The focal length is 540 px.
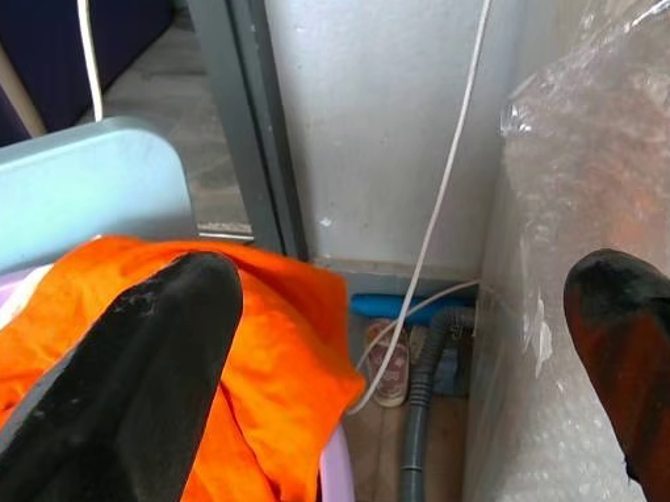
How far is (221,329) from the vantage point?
0.097 meters

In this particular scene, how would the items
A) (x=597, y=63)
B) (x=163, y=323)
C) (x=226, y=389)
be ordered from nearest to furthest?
(x=163, y=323), (x=597, y=63), (x=226, y=389)

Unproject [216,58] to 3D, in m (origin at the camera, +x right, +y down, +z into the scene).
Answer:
(-0.155, -0.252, 0.711)

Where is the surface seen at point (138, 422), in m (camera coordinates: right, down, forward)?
(-0.023, 0.020, 0.063)

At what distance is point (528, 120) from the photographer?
0.152m

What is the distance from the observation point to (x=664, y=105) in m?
0.130

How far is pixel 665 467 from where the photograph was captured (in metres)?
0.070

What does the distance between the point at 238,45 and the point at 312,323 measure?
0.501 meters

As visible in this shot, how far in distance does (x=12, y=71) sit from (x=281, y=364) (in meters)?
1.239

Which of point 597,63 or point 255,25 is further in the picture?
point 255,25

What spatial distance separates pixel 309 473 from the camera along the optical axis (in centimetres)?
24.9

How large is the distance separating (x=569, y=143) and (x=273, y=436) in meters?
0.196

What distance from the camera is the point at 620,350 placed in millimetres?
80

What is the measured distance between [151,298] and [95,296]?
28.0cm

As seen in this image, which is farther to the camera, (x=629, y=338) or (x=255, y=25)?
(x=255, y=25)

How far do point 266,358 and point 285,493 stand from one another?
6.7 centimetres

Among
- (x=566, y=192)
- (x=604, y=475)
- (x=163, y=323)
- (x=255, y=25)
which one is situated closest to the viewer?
(x=163, y=323)

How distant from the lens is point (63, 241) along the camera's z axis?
0.373 m

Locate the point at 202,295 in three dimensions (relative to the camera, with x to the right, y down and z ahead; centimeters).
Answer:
(-2.1, 0.7, 8.8)

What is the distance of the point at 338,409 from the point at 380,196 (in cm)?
64.9

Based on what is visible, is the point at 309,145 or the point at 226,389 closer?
the point at 226,389

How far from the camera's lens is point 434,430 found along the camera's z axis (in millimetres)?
854

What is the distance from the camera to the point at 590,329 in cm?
9.1
